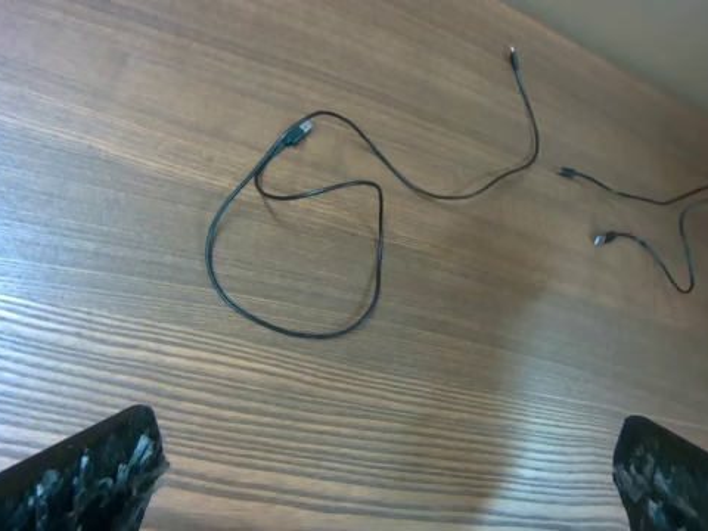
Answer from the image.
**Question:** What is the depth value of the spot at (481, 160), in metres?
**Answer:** 0.54 metres

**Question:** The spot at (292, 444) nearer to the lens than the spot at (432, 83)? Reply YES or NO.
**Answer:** YES

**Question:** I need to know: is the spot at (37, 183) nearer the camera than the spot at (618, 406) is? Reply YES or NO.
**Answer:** YES

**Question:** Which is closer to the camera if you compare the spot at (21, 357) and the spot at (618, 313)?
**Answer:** the spot at (21, 357)

